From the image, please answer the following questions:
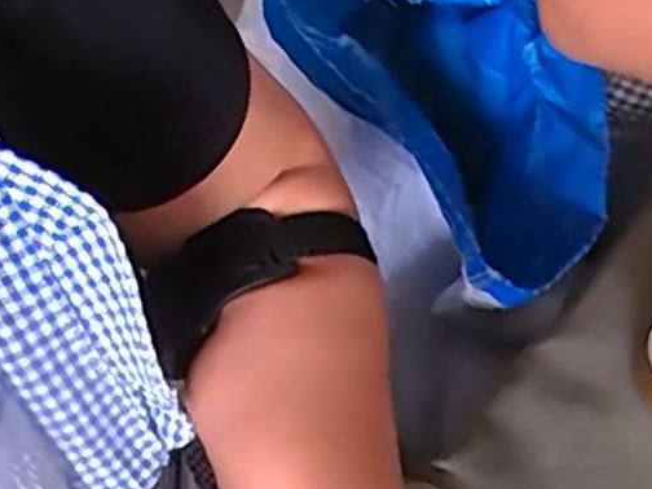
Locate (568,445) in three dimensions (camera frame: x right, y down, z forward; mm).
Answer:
(129, 107, 459)

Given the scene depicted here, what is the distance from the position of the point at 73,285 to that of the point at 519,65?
1.529 feet

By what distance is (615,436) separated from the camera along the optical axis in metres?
0.464

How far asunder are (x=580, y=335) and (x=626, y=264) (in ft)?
0.198

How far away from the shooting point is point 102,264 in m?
0.249

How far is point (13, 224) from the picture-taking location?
241mm

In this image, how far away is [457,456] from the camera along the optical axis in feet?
1.503

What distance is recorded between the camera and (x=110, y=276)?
250 millimetres

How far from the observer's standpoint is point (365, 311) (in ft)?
1.126

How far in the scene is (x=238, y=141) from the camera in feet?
1.117

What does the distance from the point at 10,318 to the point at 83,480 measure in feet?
0.196

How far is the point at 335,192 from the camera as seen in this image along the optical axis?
0.378m

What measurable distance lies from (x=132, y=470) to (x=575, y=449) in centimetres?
26.1

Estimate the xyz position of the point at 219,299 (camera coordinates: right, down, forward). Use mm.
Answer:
(-40, 21, 345)

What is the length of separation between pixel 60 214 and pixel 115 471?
3.45 inches

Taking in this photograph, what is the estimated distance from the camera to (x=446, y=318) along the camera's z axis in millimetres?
642

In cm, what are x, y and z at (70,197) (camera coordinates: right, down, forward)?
(-6.5, -1.2, 23.8)
